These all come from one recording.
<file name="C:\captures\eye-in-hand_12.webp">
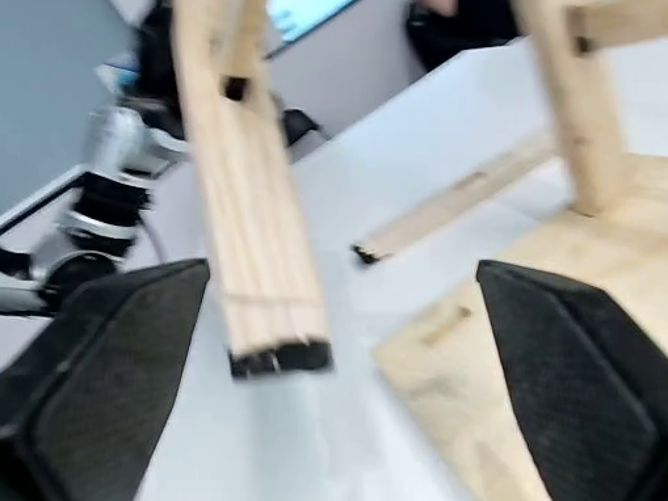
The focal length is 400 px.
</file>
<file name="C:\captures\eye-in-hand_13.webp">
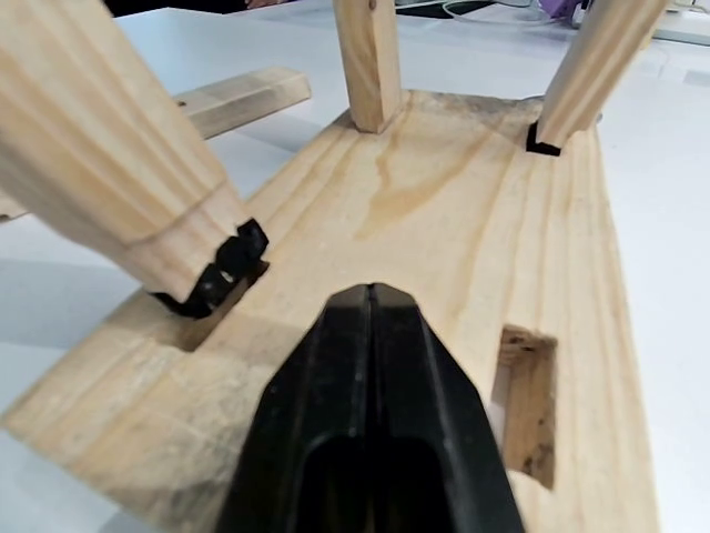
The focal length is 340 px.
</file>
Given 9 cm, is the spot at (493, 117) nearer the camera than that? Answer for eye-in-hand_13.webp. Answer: No
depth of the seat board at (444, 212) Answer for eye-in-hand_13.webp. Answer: 13.5 cm
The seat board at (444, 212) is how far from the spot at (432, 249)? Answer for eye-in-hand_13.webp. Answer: 2.2 cm
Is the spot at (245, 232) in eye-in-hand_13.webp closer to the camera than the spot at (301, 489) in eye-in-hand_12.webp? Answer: Yes
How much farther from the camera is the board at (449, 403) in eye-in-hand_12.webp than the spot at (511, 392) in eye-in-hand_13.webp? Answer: 11.2 cm
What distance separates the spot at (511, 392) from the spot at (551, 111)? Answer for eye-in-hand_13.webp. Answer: 12.9 cm
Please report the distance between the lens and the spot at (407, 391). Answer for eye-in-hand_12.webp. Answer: 23.7 cm
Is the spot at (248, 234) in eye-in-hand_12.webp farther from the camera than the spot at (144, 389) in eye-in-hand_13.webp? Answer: Yes
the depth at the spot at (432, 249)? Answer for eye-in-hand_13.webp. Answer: 12.1 cm
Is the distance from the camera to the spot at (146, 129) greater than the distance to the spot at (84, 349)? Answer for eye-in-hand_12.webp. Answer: Yes
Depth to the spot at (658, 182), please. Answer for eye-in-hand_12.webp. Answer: 25.5 cm
